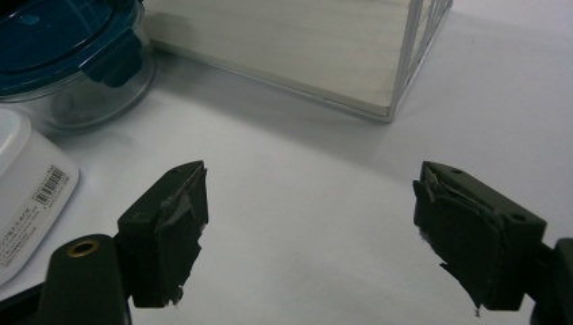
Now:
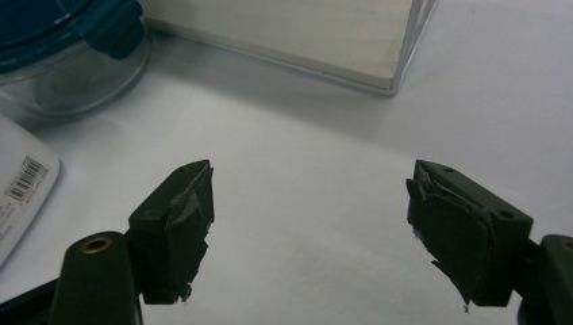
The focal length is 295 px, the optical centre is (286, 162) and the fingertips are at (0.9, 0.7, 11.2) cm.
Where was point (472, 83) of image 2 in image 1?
[469, 111]
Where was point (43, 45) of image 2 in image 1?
[61, 68]
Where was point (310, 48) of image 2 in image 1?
[310, 75]
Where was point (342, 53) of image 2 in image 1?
[341, 81]
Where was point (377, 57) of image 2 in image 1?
[375, 86]
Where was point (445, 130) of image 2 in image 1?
[440, 156]
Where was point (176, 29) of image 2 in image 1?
[181, 51]
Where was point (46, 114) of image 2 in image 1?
[60, 127]
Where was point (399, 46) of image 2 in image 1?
[394, 76]
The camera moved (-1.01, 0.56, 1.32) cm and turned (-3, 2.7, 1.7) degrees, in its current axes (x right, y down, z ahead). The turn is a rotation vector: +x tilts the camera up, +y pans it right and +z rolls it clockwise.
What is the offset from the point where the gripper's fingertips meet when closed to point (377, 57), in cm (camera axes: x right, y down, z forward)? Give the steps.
Same point in image 1: (375, 86)
Lens distortion: small
Corrected for the turn = (375, 86) rotated by (3, -2.7, -1.7) degrees = (359, 68)
Parallax in x = 359 - 377 = -18 px
Pixels from centre = 359 - 286 = 73 px
Depth = (focal length · move right - pixels from centre · move ahead) / parallax = (295 · (-1.01) - 73 · 1.32) / (-18) = (-297.95 - 96.36) / (-18) = -394.31 / (-18) = 21.9 cm
Right of the camera = (x - centre x) · depth / focal length = (377 - 286) · 21.9 / 295 = 6.8 cm
Down from the camera = (y - centre y) · depth / focal length = (57 - 162) · 21.9 / 295 = -7.8 cm
From the fingertips = (right, down, depth) - fingertips = (6.8, -7.8, 21.9) - (0.9, 0.7, 11.2) = (5.9, -8.5, 10.7) cm
Between the fingers? no
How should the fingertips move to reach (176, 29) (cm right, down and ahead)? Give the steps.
Same point in image 1: (181, 51)
Lens distortion: too large to triangulate
Estimated depth ≈ 26.7 cm
Right of the camera = (x - centre x) · depth / focal length = (176 - 286) · 26.7 / 295 = -10.0 cm
Down from the camera = (y - centre y) · depth / focal length = (29 - 162) · 26.7 / 295 = -12.0 cm
From the fingertips = (right, down, depth) - fingertips = (-10.0, -12.0, 26.7) - (0.9, 0.7, 11.2) = (-10.9, -12.7, 15.5) cm
Between the fingers? no
